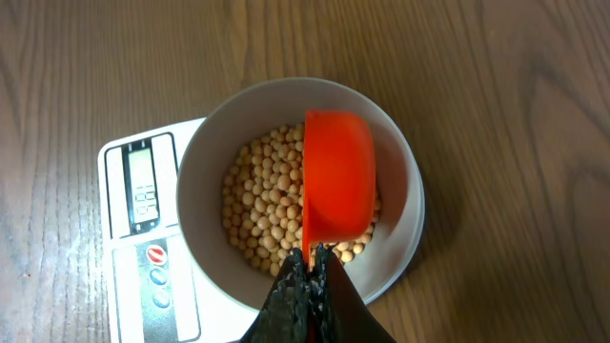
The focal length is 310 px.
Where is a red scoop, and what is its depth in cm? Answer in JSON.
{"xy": [337, 151], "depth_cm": 12.4}
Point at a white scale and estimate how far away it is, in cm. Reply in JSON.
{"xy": [168, 305], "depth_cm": 19.8}
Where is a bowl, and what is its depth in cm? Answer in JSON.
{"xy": [270, 105], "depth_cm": 17.8}
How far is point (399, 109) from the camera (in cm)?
25.1
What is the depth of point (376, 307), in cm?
21.6
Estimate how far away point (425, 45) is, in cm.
26.5
